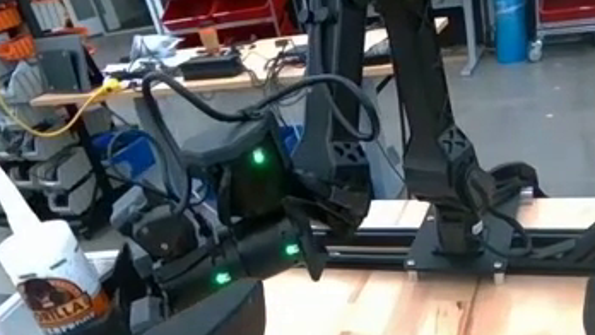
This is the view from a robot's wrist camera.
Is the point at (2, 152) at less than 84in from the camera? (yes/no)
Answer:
no
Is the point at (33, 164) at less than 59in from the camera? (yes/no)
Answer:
no
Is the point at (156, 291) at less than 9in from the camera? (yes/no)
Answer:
no
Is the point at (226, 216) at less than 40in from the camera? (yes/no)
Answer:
yes
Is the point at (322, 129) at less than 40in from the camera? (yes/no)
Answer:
yes
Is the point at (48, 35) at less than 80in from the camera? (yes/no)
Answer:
no
